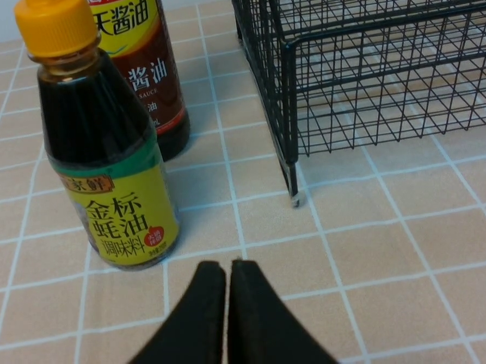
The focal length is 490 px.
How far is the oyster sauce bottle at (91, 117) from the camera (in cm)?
22.8
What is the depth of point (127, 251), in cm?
28.2
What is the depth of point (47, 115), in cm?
22.7
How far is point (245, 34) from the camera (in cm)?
42.2
